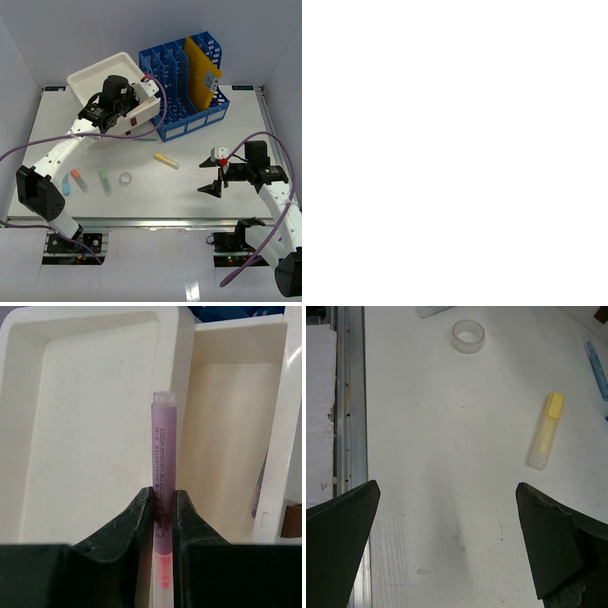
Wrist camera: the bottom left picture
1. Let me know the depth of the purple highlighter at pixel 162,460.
The distance from the camera to the purple highlighter at pixel 162,460 is 13.5 cm.
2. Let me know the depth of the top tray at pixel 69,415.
The distance from the camera to the top tray at pixel 69,415 is 27.7 cm.
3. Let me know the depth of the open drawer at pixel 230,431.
The distance from the camera to the open drawer at pixel 230,431 is 25.1 cm.
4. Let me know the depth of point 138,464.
The distance from the camera to point 138,464 is 21.5 cm.
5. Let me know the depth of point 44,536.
The distance from the camera to point 44,536 is 29.1 cm.
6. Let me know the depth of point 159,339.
The distance from the camera to point 159,339 is 20.1 cm.
